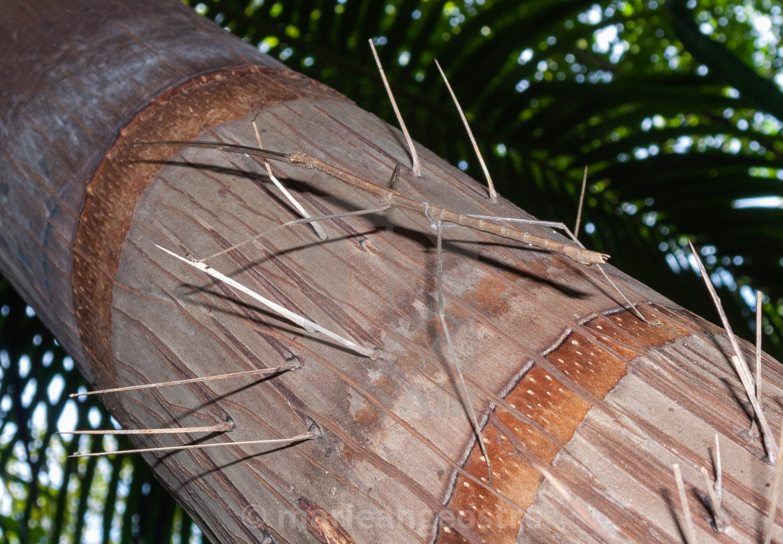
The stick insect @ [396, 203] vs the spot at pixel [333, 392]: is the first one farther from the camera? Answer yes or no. Yes.
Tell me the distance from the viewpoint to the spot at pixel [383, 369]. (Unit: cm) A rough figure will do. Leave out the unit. 16
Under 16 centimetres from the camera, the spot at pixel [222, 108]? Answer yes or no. No.
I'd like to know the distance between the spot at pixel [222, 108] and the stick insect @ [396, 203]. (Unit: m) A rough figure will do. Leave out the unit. 0.07
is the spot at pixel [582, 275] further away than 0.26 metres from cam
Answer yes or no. No.
